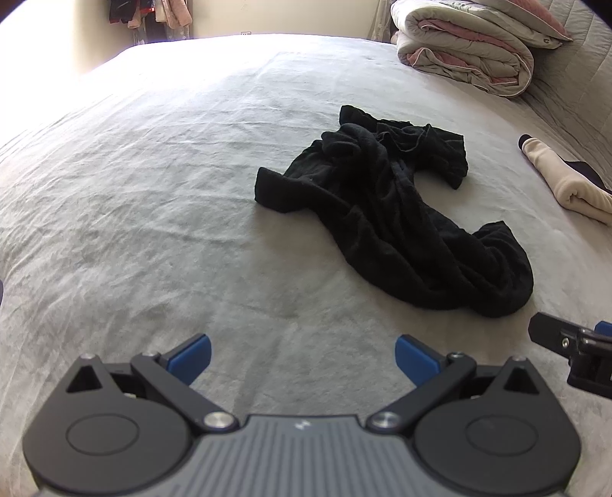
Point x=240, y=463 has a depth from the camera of 5 cm.
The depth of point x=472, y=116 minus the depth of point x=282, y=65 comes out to -13 cm.
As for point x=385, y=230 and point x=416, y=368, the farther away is point x=385, y=230.
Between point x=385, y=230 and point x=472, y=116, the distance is 51 cm.
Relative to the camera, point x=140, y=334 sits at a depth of 19 cm.
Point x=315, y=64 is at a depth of 63 cm.
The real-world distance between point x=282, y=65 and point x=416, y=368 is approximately 78 cm.
